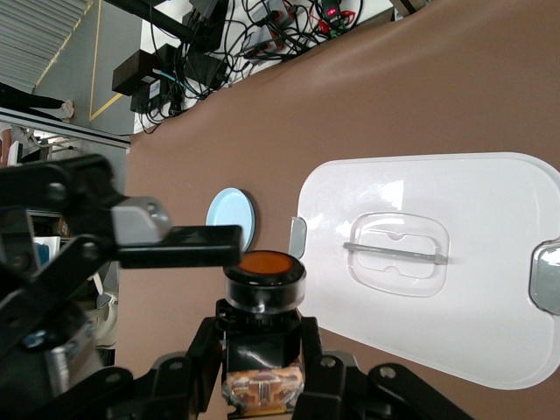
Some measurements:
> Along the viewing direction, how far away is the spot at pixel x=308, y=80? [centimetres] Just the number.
74.7
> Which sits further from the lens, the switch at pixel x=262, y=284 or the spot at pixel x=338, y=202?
spot at pixel x=338, y=202
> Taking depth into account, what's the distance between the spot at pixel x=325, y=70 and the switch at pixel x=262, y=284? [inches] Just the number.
26.8
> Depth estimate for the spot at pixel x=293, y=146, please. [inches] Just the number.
29.8
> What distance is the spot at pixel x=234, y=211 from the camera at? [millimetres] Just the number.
865
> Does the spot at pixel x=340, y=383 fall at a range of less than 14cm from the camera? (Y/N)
Y
